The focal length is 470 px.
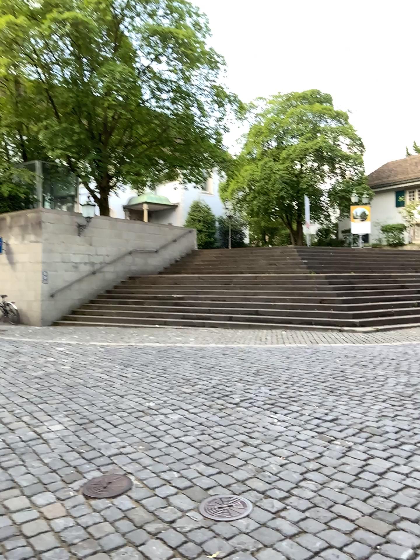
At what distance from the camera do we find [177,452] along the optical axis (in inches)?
134

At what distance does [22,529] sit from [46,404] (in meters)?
2.28

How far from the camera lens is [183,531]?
2393mm

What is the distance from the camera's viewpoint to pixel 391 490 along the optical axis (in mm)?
2754

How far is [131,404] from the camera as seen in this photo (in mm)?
4621

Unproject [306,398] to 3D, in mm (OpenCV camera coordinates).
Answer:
(964, 1210, 4719)

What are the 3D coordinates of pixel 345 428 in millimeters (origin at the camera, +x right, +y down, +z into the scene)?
(1100, 1228, 3812)

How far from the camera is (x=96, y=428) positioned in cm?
395

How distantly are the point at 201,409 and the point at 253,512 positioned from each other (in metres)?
1.95

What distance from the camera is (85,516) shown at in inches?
101

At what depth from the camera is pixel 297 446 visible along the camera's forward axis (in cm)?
348

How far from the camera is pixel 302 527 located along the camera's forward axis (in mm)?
2400

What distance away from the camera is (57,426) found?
4.01m

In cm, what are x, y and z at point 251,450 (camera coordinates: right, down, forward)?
(30, 126, 342)
